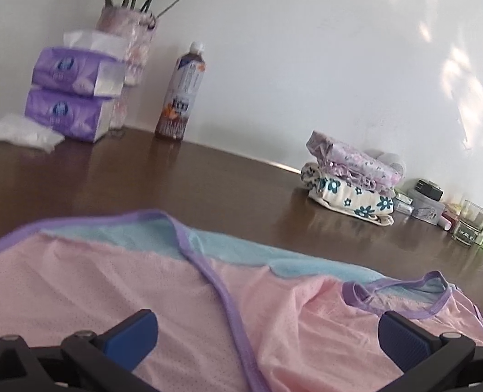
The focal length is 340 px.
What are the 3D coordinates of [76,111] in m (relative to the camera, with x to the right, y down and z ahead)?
(-0.261, -0.139, 0.483)

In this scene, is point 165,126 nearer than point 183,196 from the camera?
No

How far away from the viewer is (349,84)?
0.768m

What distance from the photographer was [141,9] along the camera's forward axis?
1.863 feet

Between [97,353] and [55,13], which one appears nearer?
[97,353]

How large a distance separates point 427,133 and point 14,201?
928 mm

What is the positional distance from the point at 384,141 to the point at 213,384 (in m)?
0.807

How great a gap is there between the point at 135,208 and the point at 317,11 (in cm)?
63.4

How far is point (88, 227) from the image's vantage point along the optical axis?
10.59 inches

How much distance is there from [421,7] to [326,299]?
83.4cm

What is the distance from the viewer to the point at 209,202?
432 mm

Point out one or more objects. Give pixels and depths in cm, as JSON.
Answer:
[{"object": "pink garment", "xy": [96, 290], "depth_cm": 20.0}]

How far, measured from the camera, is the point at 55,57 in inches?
18.06

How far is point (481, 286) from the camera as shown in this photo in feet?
1.565

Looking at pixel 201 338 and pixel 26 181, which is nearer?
pixel 201 338

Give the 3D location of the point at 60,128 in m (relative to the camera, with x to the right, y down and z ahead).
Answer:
(-0.291, -0.114, 0.486)

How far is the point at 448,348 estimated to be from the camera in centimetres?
7.4

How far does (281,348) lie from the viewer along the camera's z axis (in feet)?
0.627
